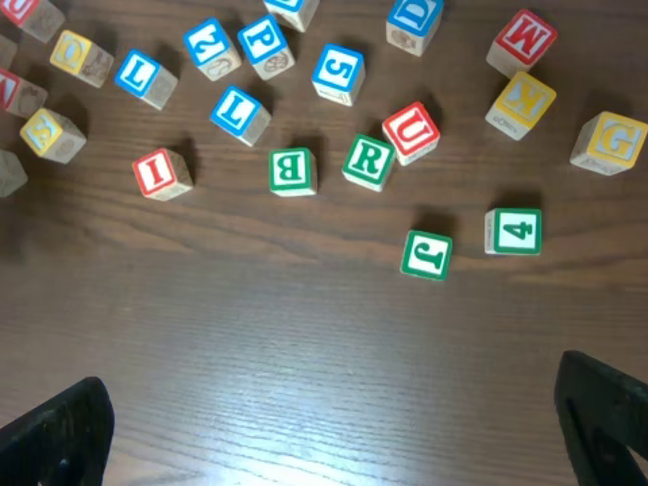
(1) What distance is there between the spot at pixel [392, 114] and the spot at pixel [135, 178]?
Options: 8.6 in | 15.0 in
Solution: 8.6 in
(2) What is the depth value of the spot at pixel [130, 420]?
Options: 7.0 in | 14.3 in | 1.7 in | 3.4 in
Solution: 14.3 in
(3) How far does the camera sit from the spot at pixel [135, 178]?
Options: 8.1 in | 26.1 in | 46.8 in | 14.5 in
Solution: 14.5 in
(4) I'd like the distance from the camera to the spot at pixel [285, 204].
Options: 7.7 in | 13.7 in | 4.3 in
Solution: 13.7 in
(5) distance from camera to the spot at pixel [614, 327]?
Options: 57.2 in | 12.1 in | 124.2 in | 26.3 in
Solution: 12.1 in
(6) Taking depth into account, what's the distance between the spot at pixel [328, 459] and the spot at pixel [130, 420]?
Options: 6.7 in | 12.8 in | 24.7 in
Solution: 6.7 in
